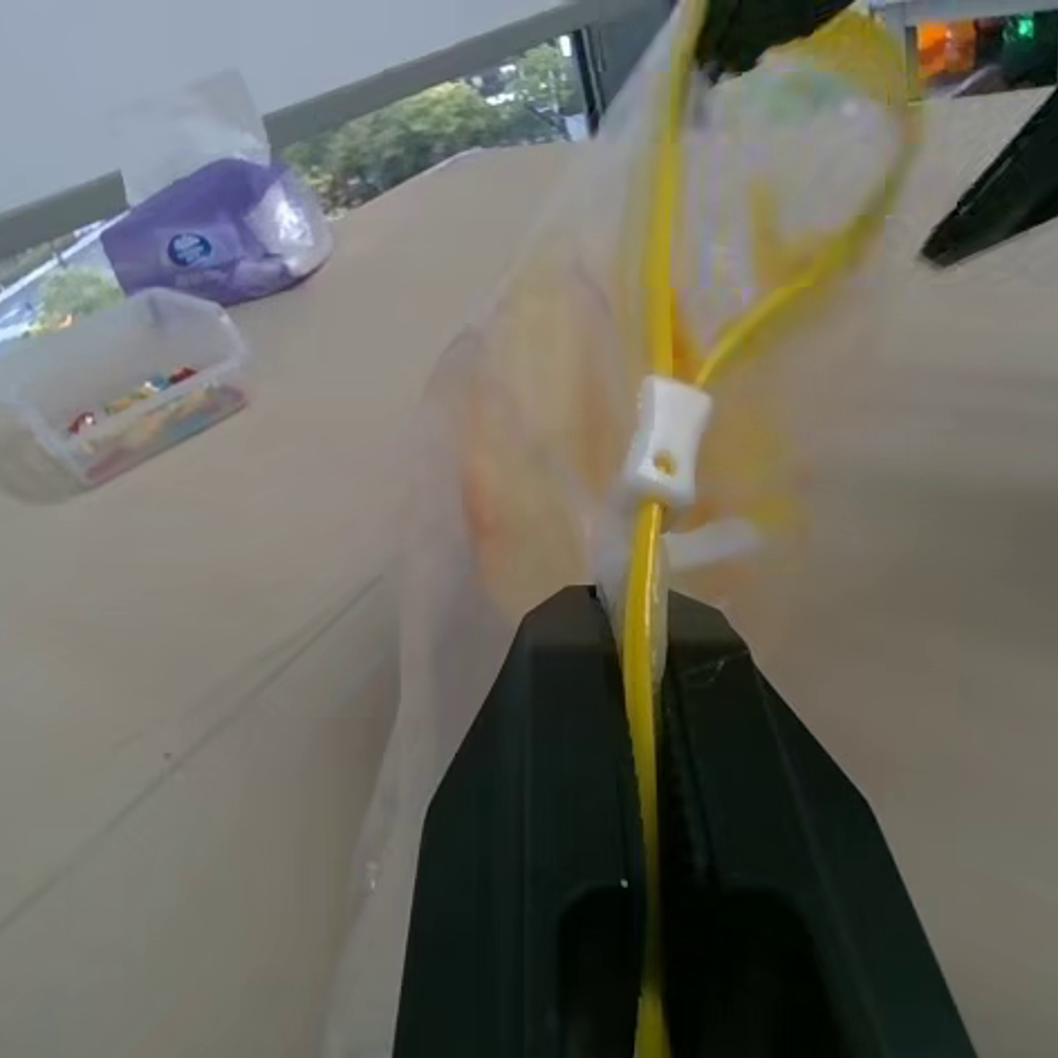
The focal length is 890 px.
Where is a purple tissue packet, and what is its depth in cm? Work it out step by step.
Location: (236, 234)
Endpoints: (124, 287), (313, 193)
Apparent span = sqrt((313 - 124)**2 + (287 - 193)**2) = 211 px
Real span ~ 11.8 cm
Depth = focal length * real span / apparent span = 890 * 11.8 / 211 = 49.8 cm
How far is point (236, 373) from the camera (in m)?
0.379
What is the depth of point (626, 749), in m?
0.067
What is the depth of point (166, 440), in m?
0.359
